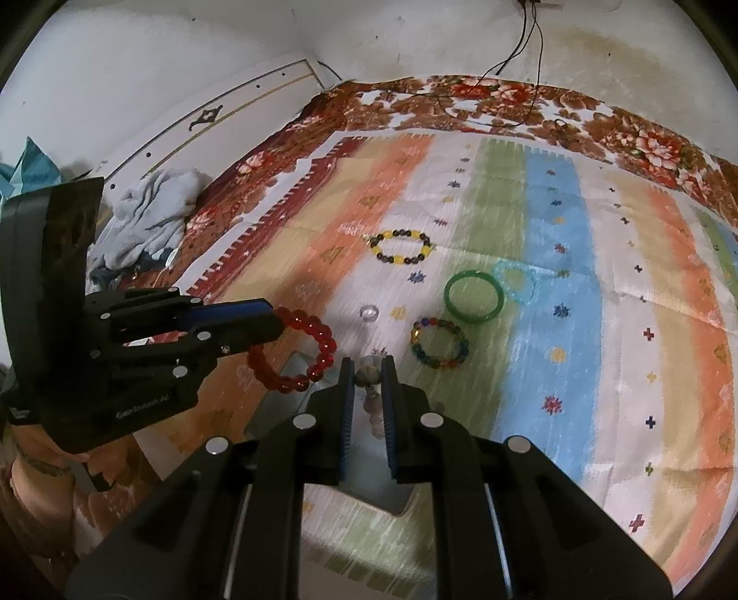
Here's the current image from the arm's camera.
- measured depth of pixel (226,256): 47.5 centimetres
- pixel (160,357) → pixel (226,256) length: 42.5 centimetres
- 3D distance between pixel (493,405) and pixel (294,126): 101.8 centimetres
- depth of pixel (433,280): 35.6 centimetres
